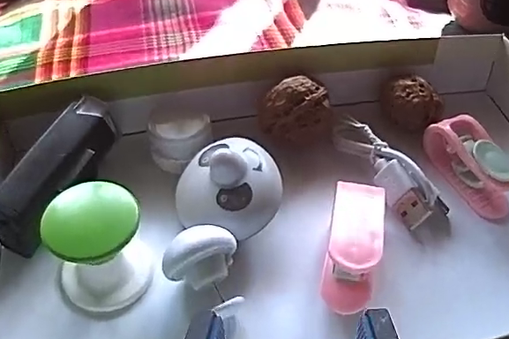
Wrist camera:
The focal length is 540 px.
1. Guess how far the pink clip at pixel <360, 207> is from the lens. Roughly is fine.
roughly 18 cm
